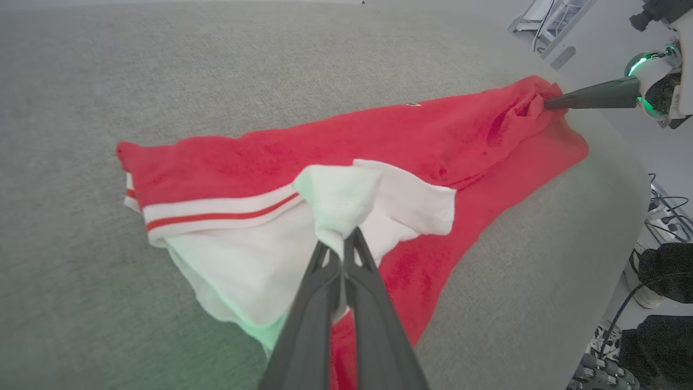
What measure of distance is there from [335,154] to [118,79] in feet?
0.51

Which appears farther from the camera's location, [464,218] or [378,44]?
[378,44]

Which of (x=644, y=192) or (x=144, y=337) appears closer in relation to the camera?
(x=144, y=337)

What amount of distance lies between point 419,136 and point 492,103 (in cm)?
10.8

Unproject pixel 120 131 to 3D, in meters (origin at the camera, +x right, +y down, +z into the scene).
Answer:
(-0.135, -0.032, 0.154)

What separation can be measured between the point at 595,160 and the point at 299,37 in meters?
0.41

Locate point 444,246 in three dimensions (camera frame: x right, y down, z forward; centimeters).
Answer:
(6.6, 4.1, 17.7)

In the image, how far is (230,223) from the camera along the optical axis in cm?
12.3

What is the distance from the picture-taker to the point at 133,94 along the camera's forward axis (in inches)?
6.73

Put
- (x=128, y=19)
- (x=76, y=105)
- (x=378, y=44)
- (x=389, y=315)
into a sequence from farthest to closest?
(x=378, y=44) > (x=128, y=19) > (x=76, y=105) > (x=389, y=315)

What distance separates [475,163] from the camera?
22.2cm

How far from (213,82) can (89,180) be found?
0.337ft

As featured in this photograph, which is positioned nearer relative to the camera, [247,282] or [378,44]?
[247,282]

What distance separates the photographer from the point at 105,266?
119 mm

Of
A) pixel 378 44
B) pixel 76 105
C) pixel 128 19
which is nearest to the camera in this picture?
pixel 76 105

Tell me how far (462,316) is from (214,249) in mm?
156

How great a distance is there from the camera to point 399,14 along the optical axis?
0.36 meters

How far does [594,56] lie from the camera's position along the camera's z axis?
990mm

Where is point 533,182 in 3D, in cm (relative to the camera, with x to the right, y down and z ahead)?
(18.3, -0.2, 25.6)

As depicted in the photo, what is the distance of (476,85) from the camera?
31.8 cm

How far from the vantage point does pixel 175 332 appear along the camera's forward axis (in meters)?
0.12

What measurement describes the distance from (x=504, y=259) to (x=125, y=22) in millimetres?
364

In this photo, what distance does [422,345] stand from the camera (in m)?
0.15
